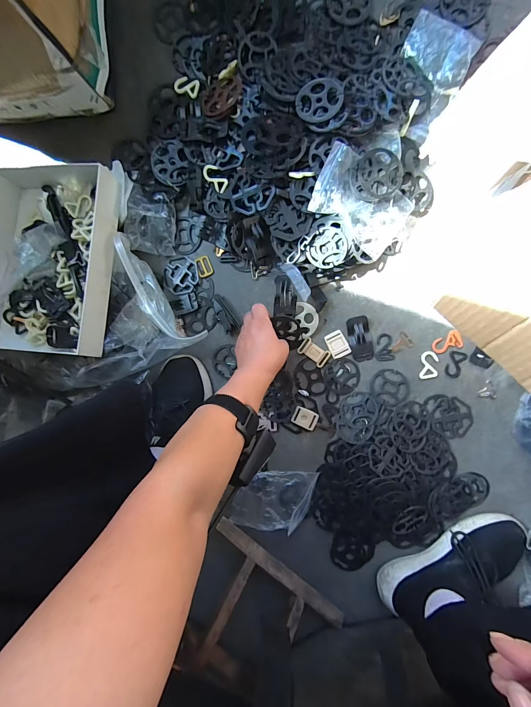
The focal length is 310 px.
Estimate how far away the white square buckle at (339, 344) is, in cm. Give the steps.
Endpoints: (332, 332), (344, 356)
Physical span ≈ 4.5 cm
Apparent span = sqrt((344 - 332)^2 + (356 - 332)^2) = 27 px
Distance = focal length * physical span / apparent span = 310 * 4.5 / 27 = 51.7 cm
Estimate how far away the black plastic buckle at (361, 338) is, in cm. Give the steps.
Endpoints: (355, 316), (365, 361)
Physical span ≈ 7.3 cm
Apparent span = sqrt((365 - 355)^2 + (361 - 316)^2) = 46 px
Distance = focal length * physical span / apparent span = 310 * 7.3 / 46 = 49.2 cm
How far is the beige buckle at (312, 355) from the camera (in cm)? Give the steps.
Endpoints: (301, 343), (327, 362)
Physical span ≈ 5.3 cm
Apparent span = sqrt((327 - 301)^2 + (362 - 343)^2) = 32 px
Distance = focal length * physical span / apparent span = 310 * 5.3 / 32 = 51.3 cm
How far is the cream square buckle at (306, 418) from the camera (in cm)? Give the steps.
Endpoints: (293, 414), (317, 424)
Physical span ≈ 4.4 cm
Apparent span = sqrt((317 - 293)^2 + (424 - 414)^2) = 26 px
Distance = focal length * physical span / apparent span = 310 * 4.4 / 26 = 52.5 cm
